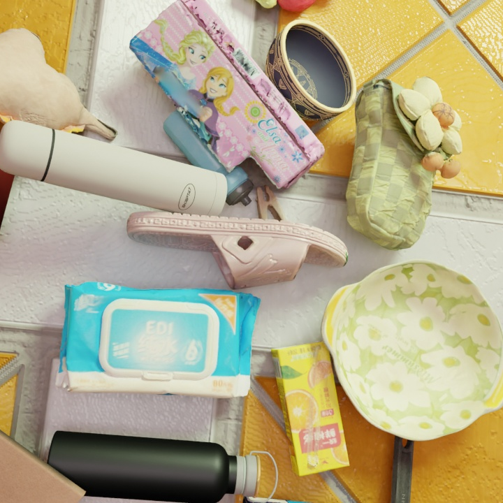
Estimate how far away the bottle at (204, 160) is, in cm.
71.7
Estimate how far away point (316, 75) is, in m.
0.694
